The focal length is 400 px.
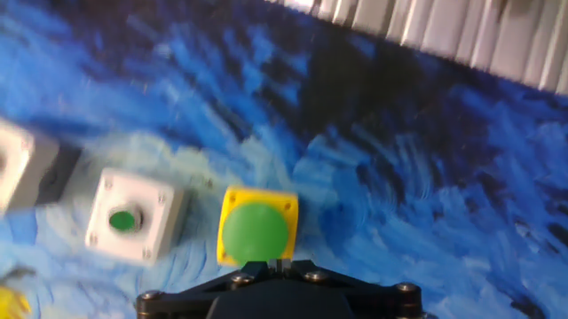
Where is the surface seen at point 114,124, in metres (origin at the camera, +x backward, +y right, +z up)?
(-0.449, -0.193, 0.035)

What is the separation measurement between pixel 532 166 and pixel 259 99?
30.7 cm

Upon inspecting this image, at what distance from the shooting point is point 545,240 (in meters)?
0.439

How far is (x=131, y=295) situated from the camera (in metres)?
0.445

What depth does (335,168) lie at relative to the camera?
1.456 ft

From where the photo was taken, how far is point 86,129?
0.449m

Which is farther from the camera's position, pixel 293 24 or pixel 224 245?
pixel 293 24

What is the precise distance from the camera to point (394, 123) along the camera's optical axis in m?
0.443

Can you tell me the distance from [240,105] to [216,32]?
0.280ft

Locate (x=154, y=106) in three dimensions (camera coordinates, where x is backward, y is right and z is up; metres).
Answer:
(-0.448, -0.147, 0.055)

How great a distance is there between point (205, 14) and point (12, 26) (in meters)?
0.220

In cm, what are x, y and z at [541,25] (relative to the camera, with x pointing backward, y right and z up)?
(-44.3, 28.1, 14.4)

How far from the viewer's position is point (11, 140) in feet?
1.206

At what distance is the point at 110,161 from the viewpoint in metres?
0.448

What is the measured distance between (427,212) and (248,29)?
28.3 cm

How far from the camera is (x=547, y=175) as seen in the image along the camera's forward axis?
43.9cm

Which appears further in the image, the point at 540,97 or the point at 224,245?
the point at 540,97

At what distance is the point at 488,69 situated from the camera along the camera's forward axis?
1.452 ft

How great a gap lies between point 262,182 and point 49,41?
288 mm

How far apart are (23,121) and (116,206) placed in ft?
0.601
